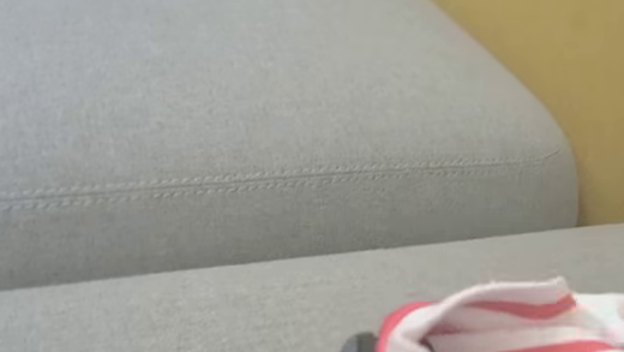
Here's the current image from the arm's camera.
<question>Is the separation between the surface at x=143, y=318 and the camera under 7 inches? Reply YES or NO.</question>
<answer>NO</answer>
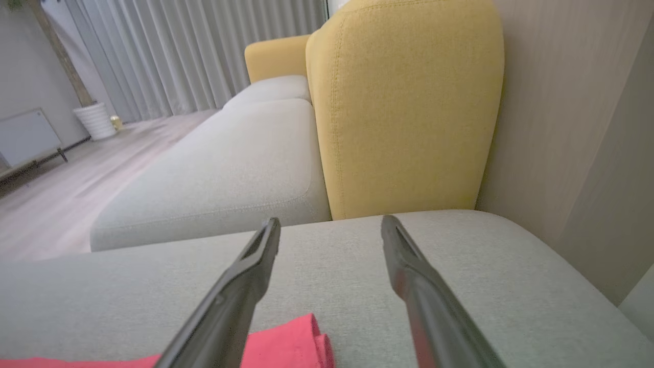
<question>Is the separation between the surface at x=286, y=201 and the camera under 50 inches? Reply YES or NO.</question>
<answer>YES</answer>
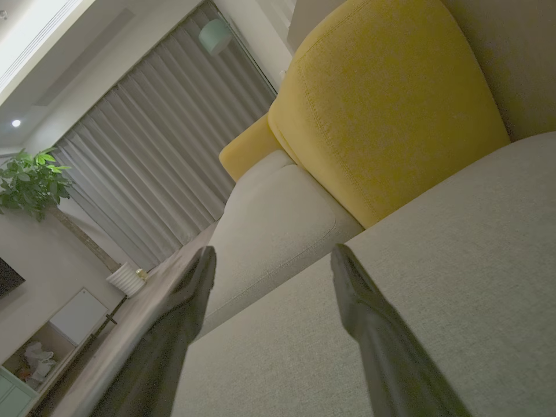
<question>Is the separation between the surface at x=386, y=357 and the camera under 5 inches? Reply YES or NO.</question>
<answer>YES</answer>
